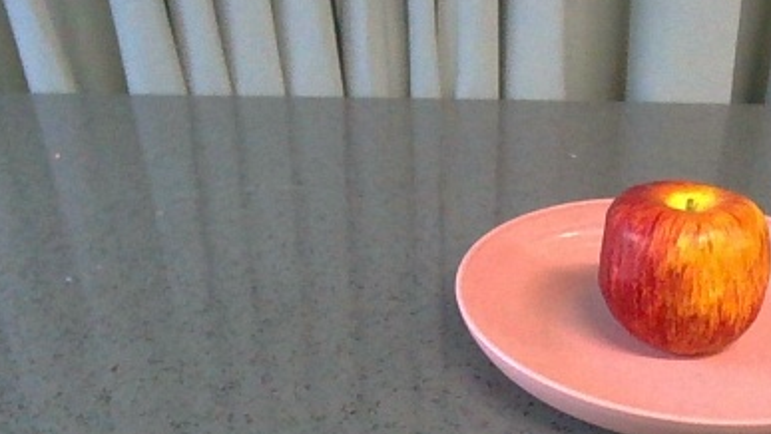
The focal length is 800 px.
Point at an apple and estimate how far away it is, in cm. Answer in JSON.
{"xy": [686, 253], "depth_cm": 29.1}
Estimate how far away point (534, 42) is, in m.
0.704
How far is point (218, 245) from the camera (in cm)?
43.8
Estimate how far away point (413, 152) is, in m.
0.591
